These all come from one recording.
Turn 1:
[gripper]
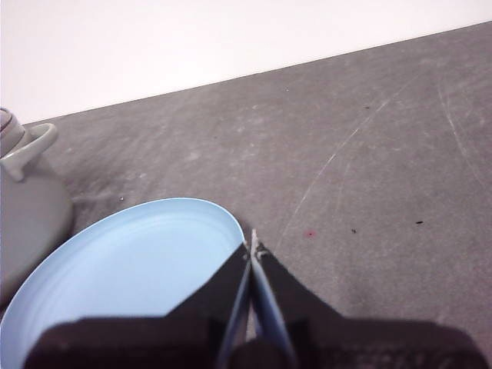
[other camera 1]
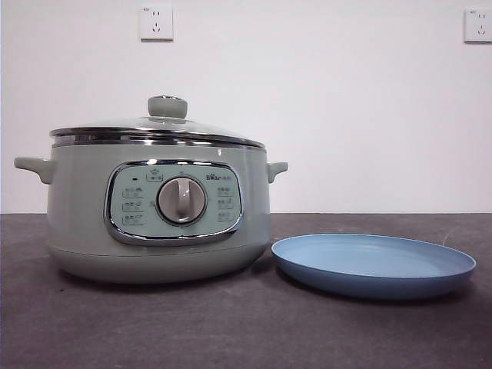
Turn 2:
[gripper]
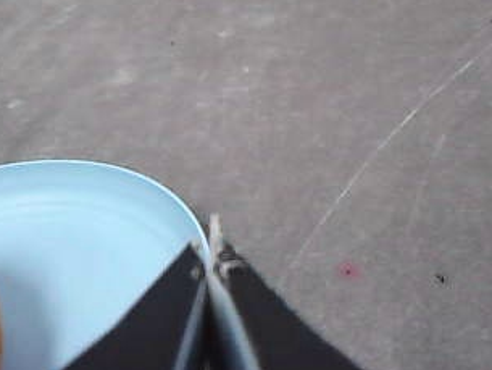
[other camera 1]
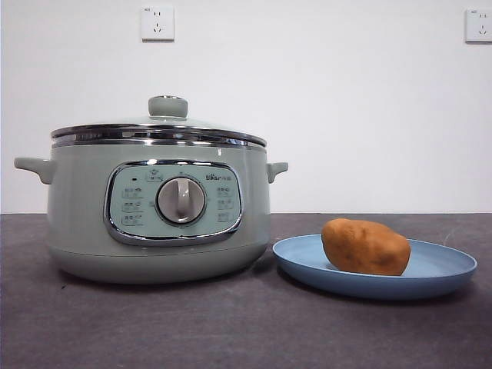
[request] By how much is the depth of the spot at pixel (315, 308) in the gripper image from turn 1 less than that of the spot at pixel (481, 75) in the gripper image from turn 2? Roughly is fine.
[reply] 36 centimeters
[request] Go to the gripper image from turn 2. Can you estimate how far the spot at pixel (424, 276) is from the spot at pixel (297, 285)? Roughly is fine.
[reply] 5 centimeters
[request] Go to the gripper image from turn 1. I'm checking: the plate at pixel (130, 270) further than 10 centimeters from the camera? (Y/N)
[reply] Y
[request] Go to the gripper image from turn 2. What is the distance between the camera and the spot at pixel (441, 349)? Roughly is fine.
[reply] 28 centimeters
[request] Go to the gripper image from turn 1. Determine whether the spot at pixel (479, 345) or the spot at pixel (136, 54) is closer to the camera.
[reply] the spot at pixel (479, 345)
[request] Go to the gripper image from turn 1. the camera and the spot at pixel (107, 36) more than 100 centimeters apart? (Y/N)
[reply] N
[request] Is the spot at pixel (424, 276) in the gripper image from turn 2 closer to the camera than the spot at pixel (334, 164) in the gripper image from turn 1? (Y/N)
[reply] Y
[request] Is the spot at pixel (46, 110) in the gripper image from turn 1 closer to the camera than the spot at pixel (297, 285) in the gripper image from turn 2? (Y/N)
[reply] N
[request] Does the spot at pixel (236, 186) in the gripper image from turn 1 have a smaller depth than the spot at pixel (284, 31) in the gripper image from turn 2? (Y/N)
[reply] Y
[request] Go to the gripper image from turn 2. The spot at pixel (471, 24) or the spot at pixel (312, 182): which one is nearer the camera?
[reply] the spot at pixel (312, 182)
